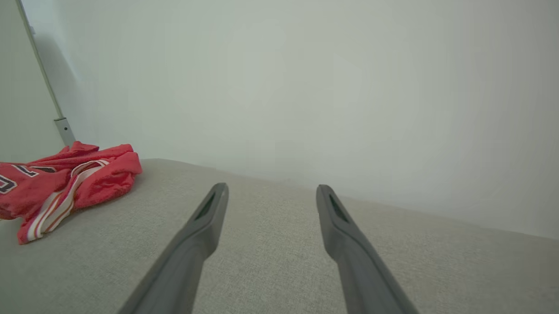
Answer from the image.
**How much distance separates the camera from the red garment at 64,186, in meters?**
about 0.341m

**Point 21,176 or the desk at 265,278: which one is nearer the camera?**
the desk at 265,278

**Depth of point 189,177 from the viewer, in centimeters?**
about 45.6cm

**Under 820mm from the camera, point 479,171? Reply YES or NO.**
YES

